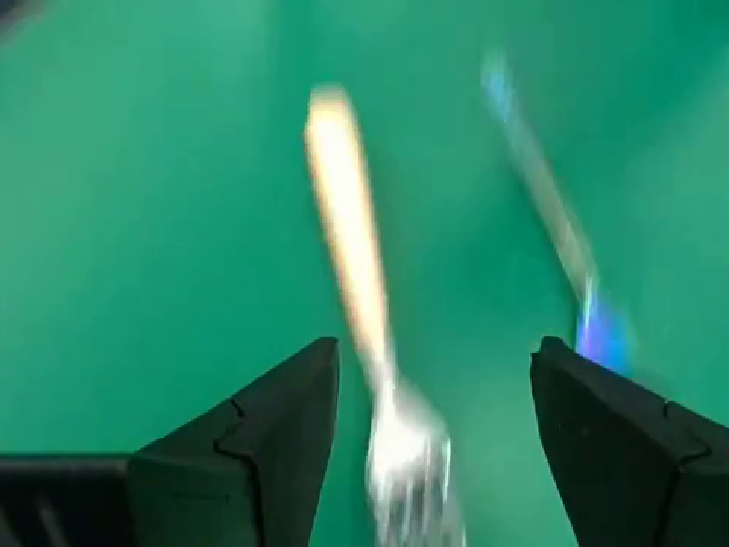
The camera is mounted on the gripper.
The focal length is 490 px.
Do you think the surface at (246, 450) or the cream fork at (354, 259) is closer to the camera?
surface at (246, 450)
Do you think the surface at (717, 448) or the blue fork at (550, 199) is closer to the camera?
surface at (717, 448)
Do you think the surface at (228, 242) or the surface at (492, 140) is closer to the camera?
surface at (228, 242)
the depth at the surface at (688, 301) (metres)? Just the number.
0.213
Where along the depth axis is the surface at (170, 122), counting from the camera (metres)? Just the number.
0.229
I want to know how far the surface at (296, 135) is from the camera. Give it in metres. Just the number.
0.232
